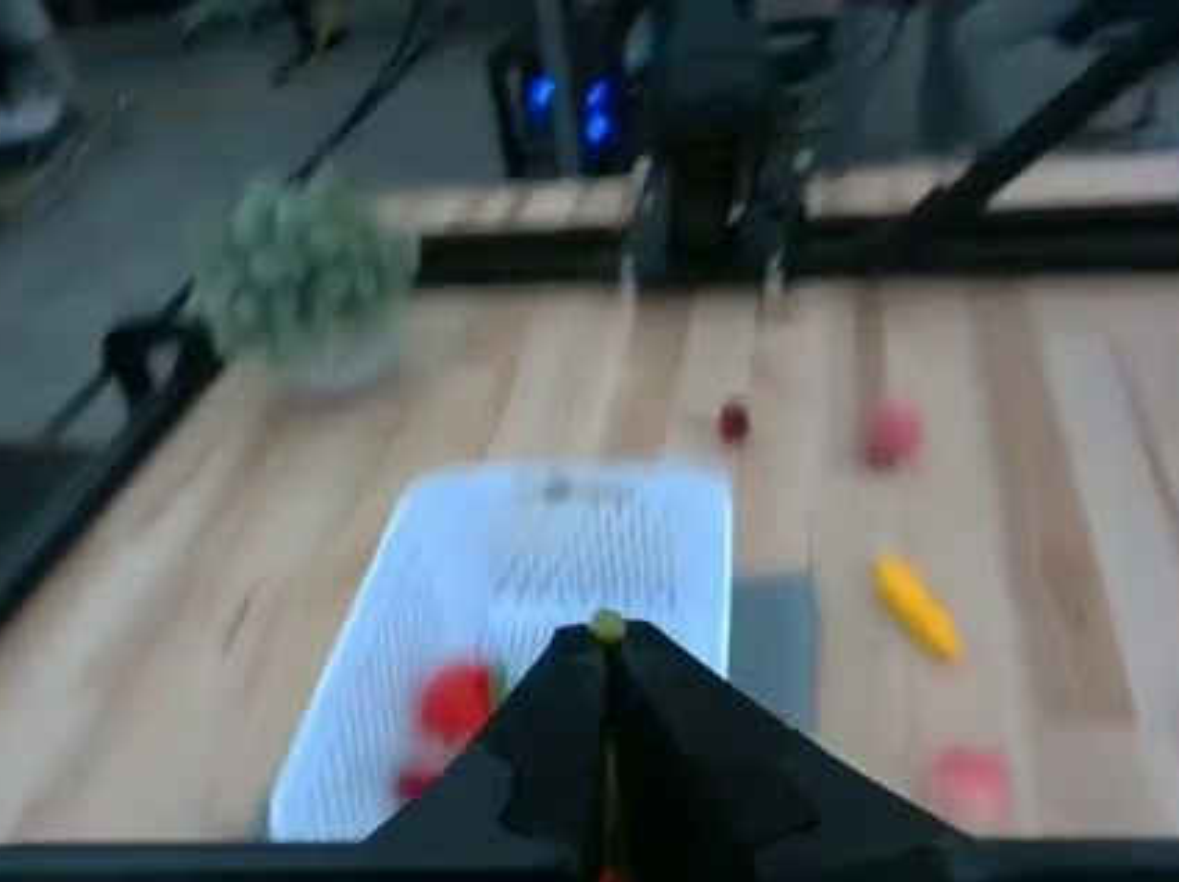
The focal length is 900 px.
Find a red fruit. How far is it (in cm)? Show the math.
Location: (459, 692)
Opposite edges: (451, 741), (459, 661)
Apparent span = √((459 − 451)² + (741 − 661)²) = 80 px
Real span ≈ 3.5 cm
Depth = focal length × real span / apparent span = 900 × 3.5 / 80 = 39.4 cm
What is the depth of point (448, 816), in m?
0.062
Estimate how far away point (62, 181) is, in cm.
398.1
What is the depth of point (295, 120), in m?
4.006
